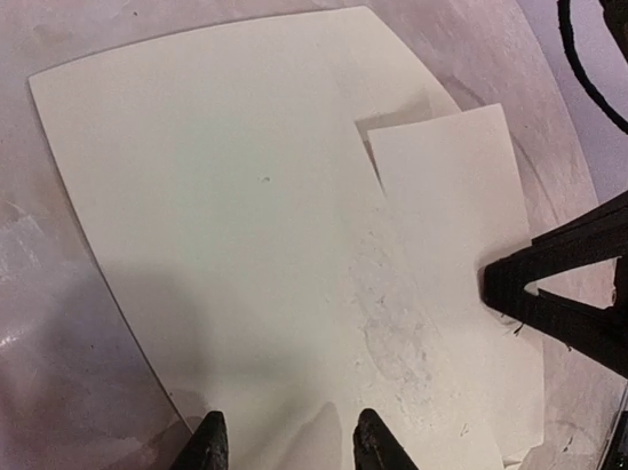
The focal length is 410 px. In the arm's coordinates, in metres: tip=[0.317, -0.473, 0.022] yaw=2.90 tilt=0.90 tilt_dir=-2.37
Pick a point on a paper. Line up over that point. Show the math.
Paper: pixel (224, 191)
Going straight down, the gripper lands at: (266, 419)
Offset right in the picture: about -0.014 m
Offset up in the picture: about 0.065 m
Picture right, in the arm's axes = (cos(yaw), sin(yaw)) = (cos(2.90), sin(2.90)) = (-0.971, 0.239)
Picture up, in the arm's axes = (-sin(yaw), cos(yaw)) = (-0.239, -0.971)
Move = offset right * picture right + offset up * picture up = -0.014 * (-0.971, 0.239) + 0.065 * (-0.239, -0.971) = (-0.002, -0.066) m
Goal = tip + move = (0.317, -0.473) + (-0.002, -0.066) = (0.315, -0.539) m
Distance to move = sqrt((-0.002)^2 + (-0.066)^2) = 0.066 m
Lined up before the move (within 0.02 m)? 0.066 >= 0.02, so no
